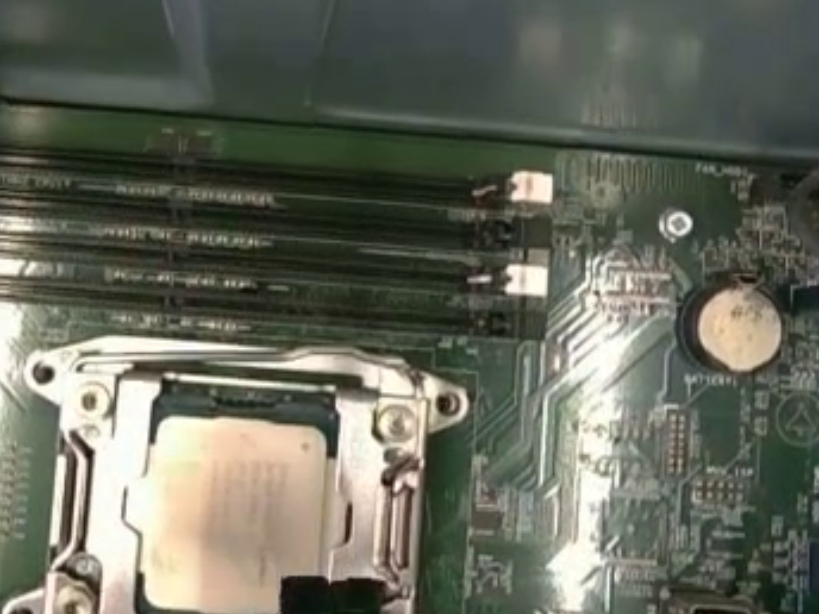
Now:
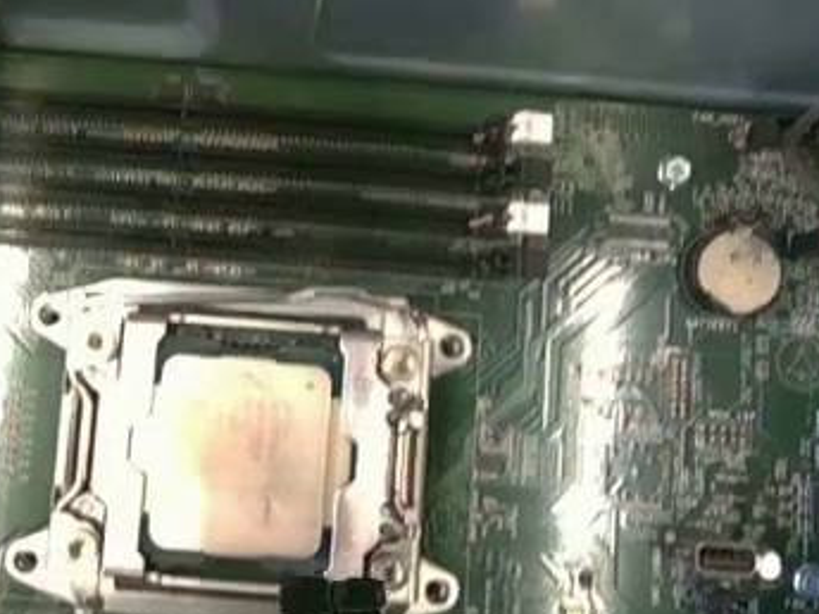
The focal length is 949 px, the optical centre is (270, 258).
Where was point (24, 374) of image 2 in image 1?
[19, 432]
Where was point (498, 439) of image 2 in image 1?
[494, 496]
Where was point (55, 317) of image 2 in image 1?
[49, 375]
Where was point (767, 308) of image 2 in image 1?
[767, 364]
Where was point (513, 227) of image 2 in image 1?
[511, 289]
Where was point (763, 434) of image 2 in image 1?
[760, 490]
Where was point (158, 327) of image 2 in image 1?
[153, 385]
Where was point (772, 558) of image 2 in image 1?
out of view
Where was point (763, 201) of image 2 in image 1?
[765, 254]
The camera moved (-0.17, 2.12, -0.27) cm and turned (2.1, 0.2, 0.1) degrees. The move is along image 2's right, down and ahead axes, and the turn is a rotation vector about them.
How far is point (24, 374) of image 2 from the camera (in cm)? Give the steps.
Match in image 1: (19, 432)
Lens distortion: small
Corrected for the turn = (19, 432) rotated by (-2.1, -0.2, -0.1) degrees = (14, 469)
Disparity in y = 469 - 374 = 95 px
Pixels from centre = 469 - 258 = 211 px
Depth = (focal length * move down - pixels from centre * move ahead) / disparity = (949 * 2.12 - 211 * (-0.27)) / 95 = (2011.88 - (-56.97)) / 95 = 2068.85 / 95 = 21.8 cm
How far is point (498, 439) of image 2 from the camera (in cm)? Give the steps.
Match in image 1: (494, 496)
Lens distortion: small
Corrected for the turn = (494, 496) rotated by (-2.1, -0.2, -0.1) degrees = (493, 533)
Disparity in y = 533 - 439 = 94 px
Pixels from centre = 533 - 258 = 275 px
Depth = (focal length * move down - pixels from centre * move ahead) / disparity = (949 * 2.12 - 275 * (-0.27)) / 94 = (2011.88 - (-74.25)) / 94 = 2086.13 / 94 = 22.2 cm
